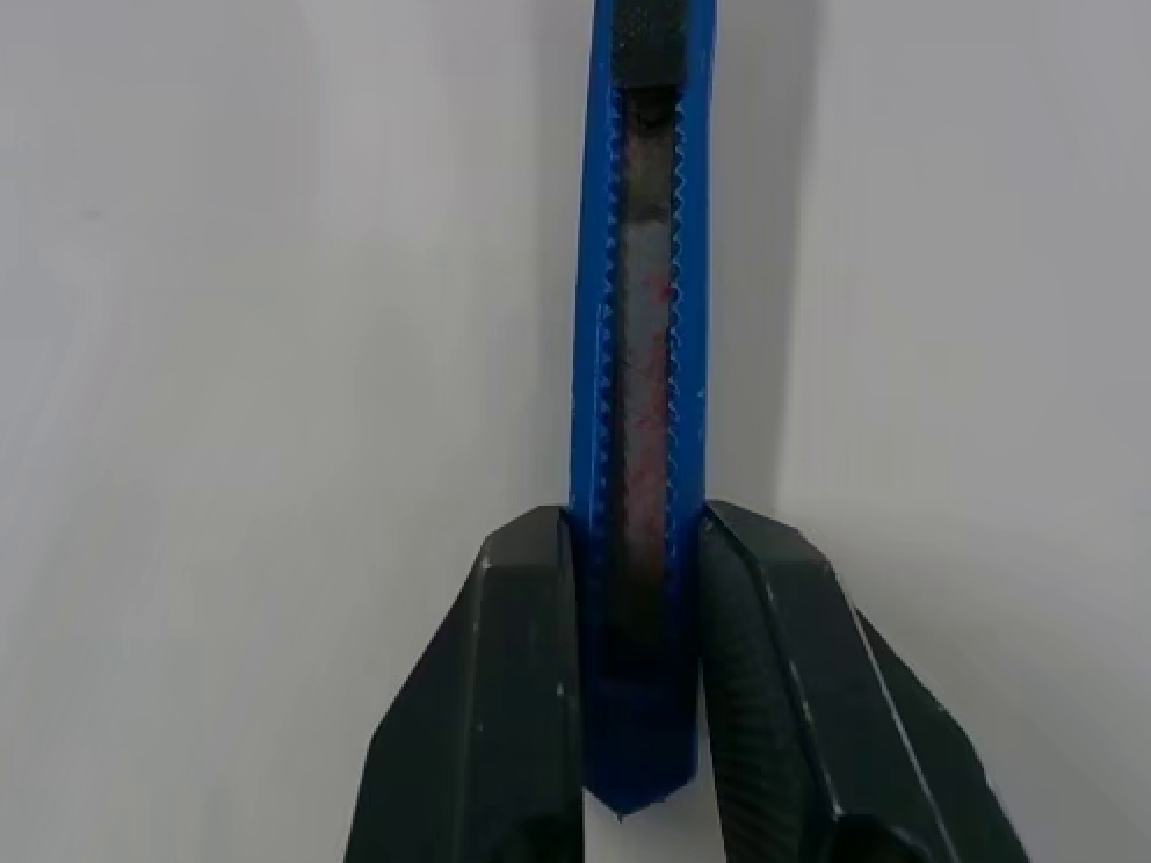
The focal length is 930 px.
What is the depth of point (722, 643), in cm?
7.9
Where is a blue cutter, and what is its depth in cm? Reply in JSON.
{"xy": [646, 335], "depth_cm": 9.6}
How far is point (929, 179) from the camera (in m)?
0.104
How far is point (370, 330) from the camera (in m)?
0.108
